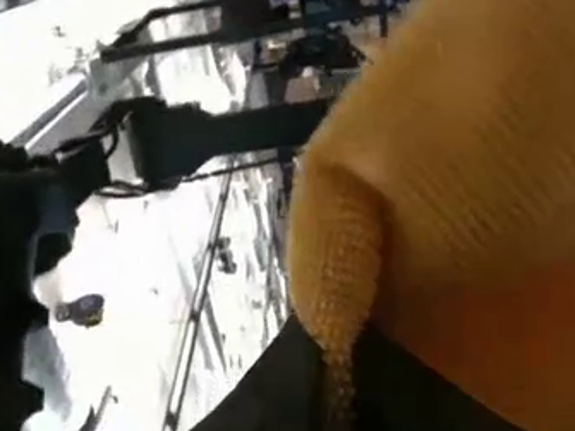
Question: which of pixel x=399, y=335 and pixel x=57, y=169 does the camera see from farther away
Tell me briefly.
Answer: Measured from the camera, the farther of pixel x=399, y=335 and pixel x=57, y=169 is pixel x=57, y=169.

Question: Distance, pixel x=351, y=169 to pixel x=268, y=139? Tell me briefly.
Answer: The distance separating pixel x=351, y=169 and pixel x=268, y=139 is roughly 17.6 inches.

Question: is the camera less than 50 inches away from pixel x=148, y=150
Answer: yep

Question: In this picture, how far from the camera is pixel x=296, y=112? Tell me briefly.
Answer: The camera is separated from pixel x=296, y=112 by 21.2 inches.

Question: depth of pixel x=351, y=169
Tell me briefly.
Answer: The distance from the camera to pixel x=351, y=169 is 3.7 inches.

